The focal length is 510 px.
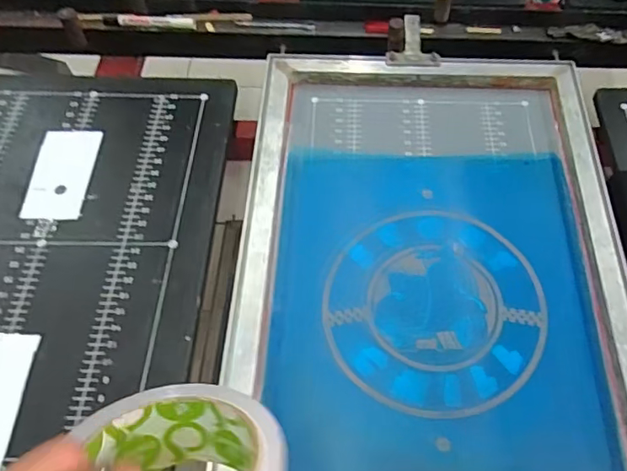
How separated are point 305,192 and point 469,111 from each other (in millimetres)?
284

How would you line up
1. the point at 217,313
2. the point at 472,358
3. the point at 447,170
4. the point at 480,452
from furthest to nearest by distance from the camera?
the point at 447,170
the point at 217,313
the point at 472,358
the point at 480,452

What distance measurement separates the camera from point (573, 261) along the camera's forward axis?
608 mm

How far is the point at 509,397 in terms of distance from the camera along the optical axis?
0.527 metres

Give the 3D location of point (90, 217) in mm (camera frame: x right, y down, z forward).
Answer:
(-282, -22, 705)

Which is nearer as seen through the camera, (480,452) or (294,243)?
(480,452)

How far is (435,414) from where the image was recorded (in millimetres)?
526

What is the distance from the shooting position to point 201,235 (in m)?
0.683

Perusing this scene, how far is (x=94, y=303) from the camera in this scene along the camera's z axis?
638 mm

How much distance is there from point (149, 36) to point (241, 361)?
568mm

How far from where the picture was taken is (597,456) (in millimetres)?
487

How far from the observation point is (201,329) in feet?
2.026

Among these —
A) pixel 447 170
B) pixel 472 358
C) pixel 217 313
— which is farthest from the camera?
pixel 447 170

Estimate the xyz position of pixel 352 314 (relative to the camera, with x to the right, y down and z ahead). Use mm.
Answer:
(48, 95, 601)

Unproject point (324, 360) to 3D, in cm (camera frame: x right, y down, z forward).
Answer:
(1.5, 14.2, 57.6)

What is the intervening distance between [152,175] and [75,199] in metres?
0.100

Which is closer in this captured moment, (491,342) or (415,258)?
(491,342)

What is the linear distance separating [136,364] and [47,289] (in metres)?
0.157

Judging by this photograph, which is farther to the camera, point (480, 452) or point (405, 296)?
point (405, 296)

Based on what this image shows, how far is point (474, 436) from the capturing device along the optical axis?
1.670 ft

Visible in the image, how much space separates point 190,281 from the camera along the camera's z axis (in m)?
0.649

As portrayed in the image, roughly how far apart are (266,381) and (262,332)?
5.6 cm

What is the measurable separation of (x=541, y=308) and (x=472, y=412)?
15.8 centimetres
